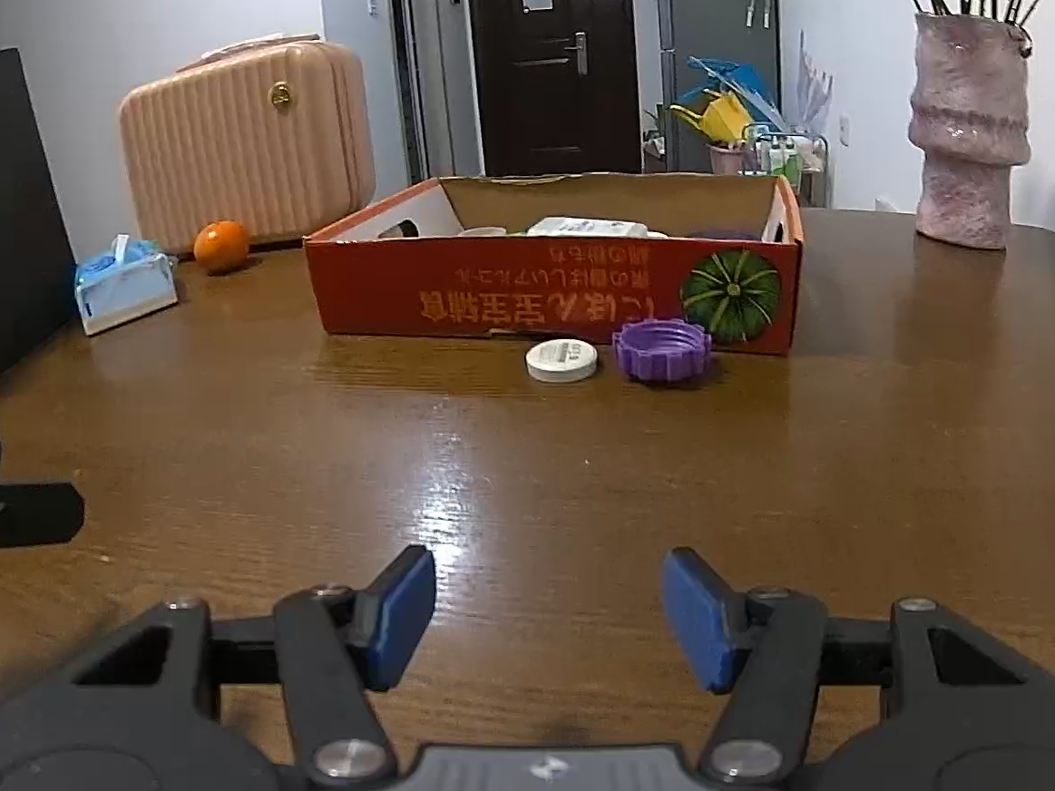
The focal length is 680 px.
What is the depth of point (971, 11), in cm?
48.6
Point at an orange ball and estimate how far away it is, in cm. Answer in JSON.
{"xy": [219, 248], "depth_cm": 66.1}
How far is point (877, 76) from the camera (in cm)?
143.5
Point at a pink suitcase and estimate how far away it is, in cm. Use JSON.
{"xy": [255, 133], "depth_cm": 67.2}
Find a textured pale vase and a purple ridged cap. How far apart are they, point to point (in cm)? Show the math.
Textured pale vase: at (970, 101), depth ≈ 51.4 cm
Purple ridged cap: at (652, 350), depth ≈ 36.6 cm
Gap in the image plane ≈ 43.6 cm
Depth gap = 51.4 - 36.6 = 14.8 cm
Total distance = sqrt(gap in the image plane^2 + depth gap^2) = sqrt(43.6^2 + 14.8^2) = 46.0 cm
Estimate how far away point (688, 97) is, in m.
2.788
